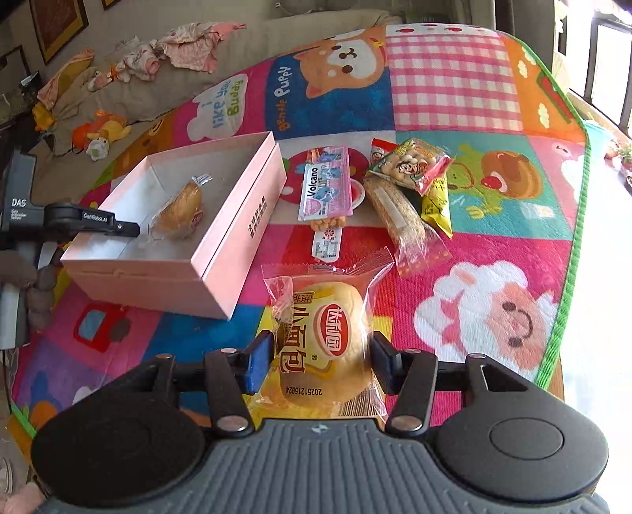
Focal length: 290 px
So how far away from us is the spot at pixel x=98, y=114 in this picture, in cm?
104.6

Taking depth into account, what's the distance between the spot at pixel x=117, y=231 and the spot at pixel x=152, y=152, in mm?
298

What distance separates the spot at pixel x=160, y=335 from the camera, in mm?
225

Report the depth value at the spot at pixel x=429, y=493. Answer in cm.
3.6

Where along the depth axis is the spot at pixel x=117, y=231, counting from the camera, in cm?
27.5

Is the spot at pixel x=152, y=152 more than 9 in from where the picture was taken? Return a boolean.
true

